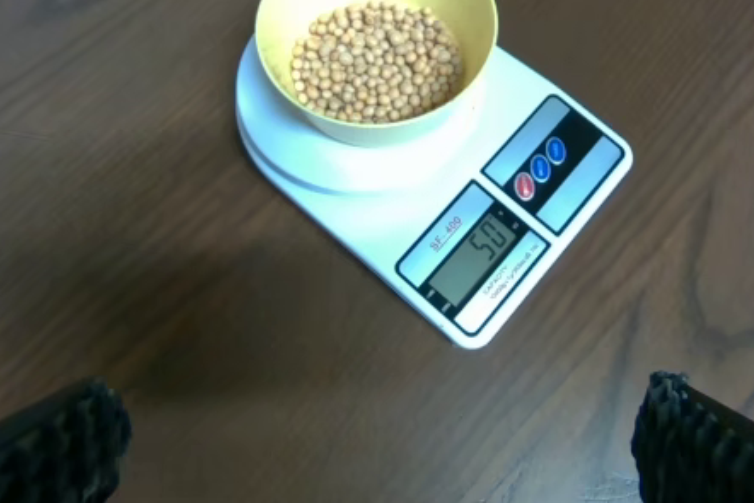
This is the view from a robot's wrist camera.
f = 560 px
pointing line of jaws within 0.029 metres of the scale at x=423, y=210
(Y/N)
N
What advance is still needed to bring the fingertips level with the scale at x=423, y=210? Answer in metres. Just the number.
0.200
